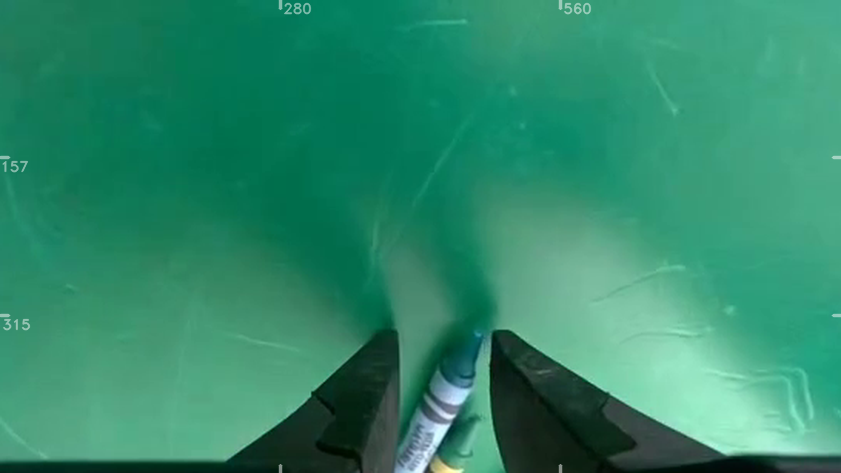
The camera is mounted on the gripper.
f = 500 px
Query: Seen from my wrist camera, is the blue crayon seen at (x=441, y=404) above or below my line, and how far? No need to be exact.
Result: 0.01 metres down.
